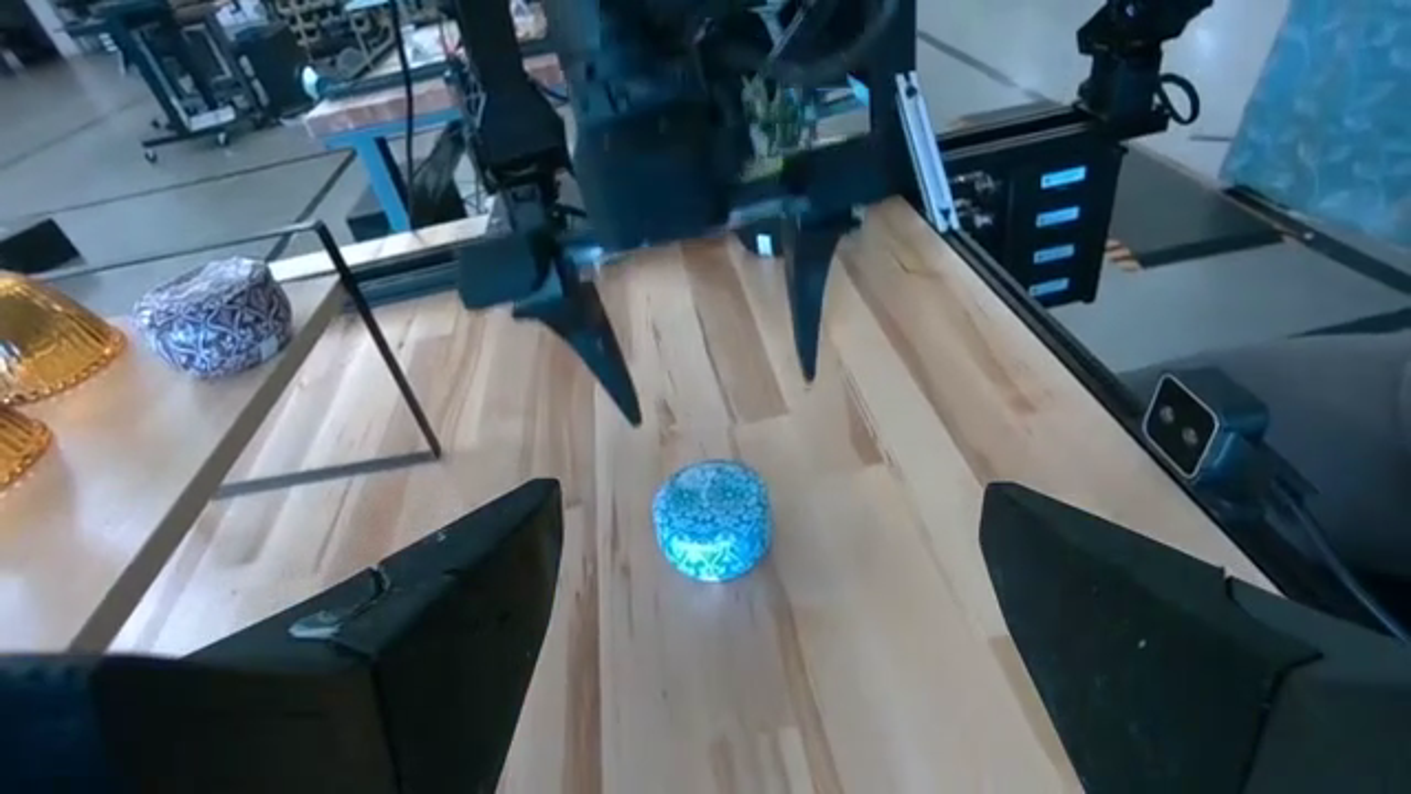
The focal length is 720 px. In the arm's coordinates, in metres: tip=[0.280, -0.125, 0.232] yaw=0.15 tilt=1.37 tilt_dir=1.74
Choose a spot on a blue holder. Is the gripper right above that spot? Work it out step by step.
Blue holder: at (711, 523)
Going straight down, the gripper lands: below the picture
Error right in the picture: about -0.031 m
Error up in the picture: about 0.197 m
Picture right, in the arm's axes = (cos(yaw), sin(yaw)) = (cos(0.15), sin(0.15)) = (0.989, 0.149)
Picture up, in the arm's axes = (-sin(yaw), cos(yaw)) = (-0.149, 0.989)
Move = error right * picture right + error up * picture up = -0.031 * (0.989, 0.149) + 0.197 * (-0.149, 0.989) = (-0.060, 0.190) m
Target = tip + move = (0.280, -0.125) + (-0.060, 0.190) = (0.220, 0.065) m
Length of the move = sqrt((-0.060)^2 + 0.190^2) = 0.199 m
Lined up (within 0.02 m)? 0.199 >= 0.02, so no
